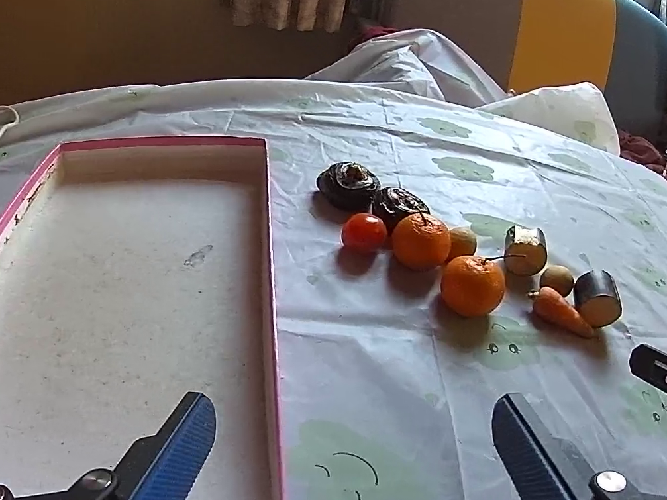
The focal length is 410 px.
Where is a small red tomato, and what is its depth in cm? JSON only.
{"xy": [363, 232], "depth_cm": 26.5}
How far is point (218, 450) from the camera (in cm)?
16.3
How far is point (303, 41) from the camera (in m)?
1.062
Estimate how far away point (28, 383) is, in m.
0.157
